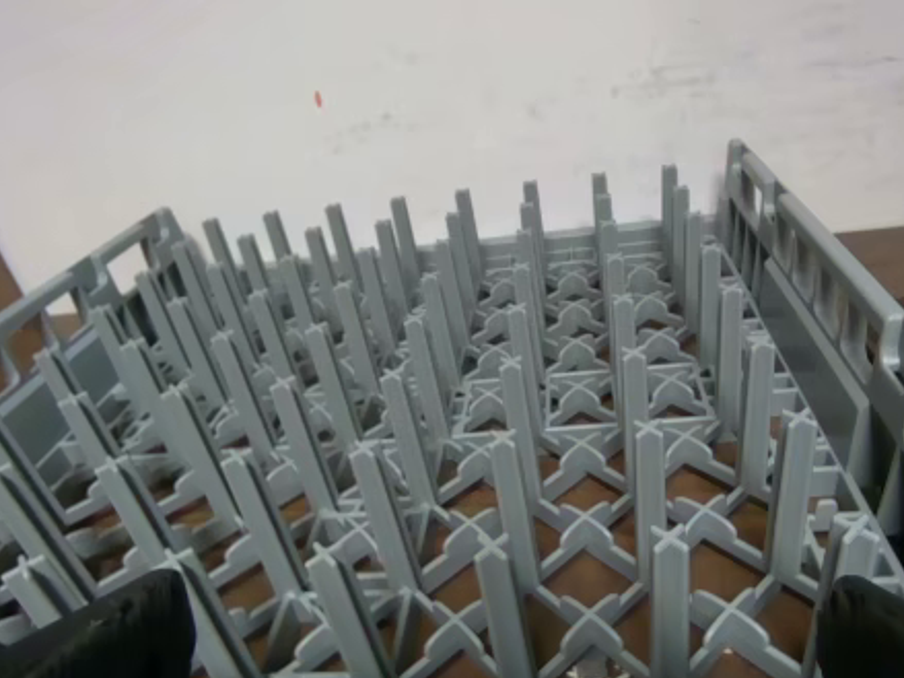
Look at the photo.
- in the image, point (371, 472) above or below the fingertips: Above.
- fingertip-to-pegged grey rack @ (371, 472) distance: 17.4cm.
